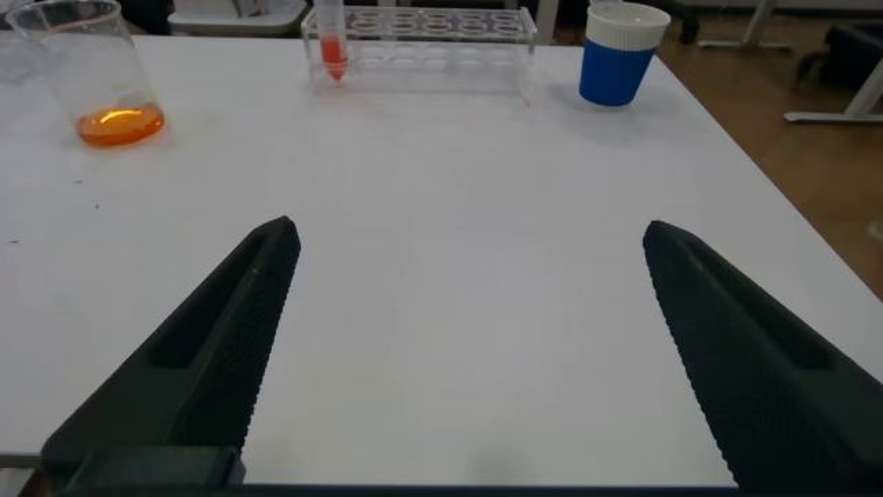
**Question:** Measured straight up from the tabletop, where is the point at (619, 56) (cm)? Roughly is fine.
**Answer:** 6

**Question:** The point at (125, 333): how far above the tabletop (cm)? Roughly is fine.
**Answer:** 0

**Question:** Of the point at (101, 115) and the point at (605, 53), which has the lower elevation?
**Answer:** point at (101, 115)

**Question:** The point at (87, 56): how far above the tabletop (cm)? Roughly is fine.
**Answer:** 8

